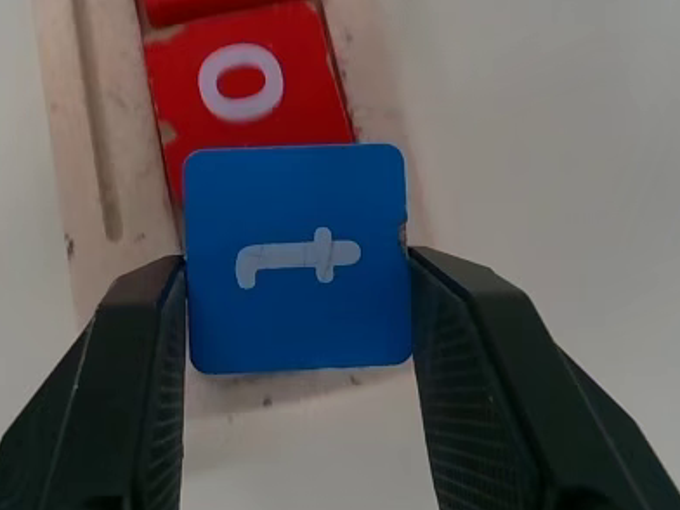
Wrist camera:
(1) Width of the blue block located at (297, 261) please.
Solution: 30 mm
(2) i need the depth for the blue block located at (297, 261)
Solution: 94 mm
